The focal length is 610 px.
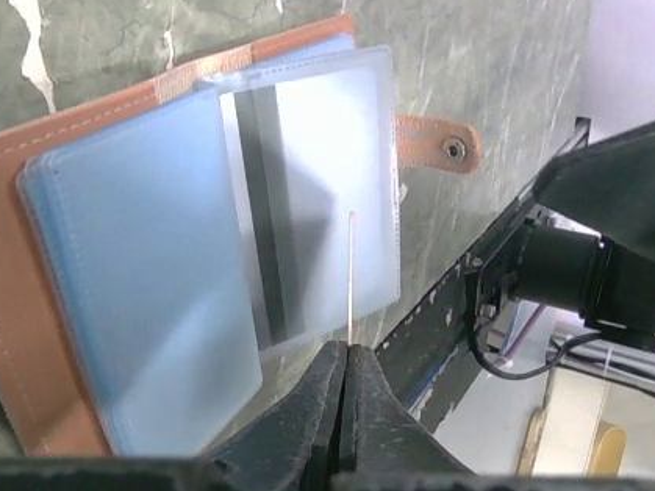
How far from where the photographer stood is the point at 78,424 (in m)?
0.151

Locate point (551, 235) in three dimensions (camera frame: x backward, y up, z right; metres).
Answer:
(-0.466, 0.008, 0.174)

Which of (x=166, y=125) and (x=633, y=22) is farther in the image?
(x=633, y=22)

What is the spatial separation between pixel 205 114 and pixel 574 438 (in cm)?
86.0

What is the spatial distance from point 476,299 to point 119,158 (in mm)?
321

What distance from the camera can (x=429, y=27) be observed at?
0.287 m

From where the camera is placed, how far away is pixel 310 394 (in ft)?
0.348

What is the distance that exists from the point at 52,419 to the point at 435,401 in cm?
29.0

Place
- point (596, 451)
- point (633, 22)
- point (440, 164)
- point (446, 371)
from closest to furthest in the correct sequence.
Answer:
1. point (440, 164)
2. point (446, 371)
3. point (633, 22)
4. point (596, 451)

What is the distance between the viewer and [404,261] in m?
0.316

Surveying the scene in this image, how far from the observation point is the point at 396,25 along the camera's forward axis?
0.260 metres

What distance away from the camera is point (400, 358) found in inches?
13.28

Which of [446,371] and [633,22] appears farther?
[633,22]

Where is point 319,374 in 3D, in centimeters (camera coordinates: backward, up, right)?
(-11.9, -2.5, -0.1)

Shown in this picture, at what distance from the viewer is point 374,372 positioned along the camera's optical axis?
11.9cm

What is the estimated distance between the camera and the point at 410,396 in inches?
14.03

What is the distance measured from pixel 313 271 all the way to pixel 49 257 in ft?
0.326

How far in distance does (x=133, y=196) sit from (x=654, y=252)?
6.48 inches

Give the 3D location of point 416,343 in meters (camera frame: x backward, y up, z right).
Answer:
(-0.352, -0.057, 0.052)

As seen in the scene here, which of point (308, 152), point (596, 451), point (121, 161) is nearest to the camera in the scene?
point (121, 161)

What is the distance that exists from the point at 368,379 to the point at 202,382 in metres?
0.076

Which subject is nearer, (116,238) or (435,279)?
(116,238)

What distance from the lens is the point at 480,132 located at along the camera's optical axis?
0.382 meters
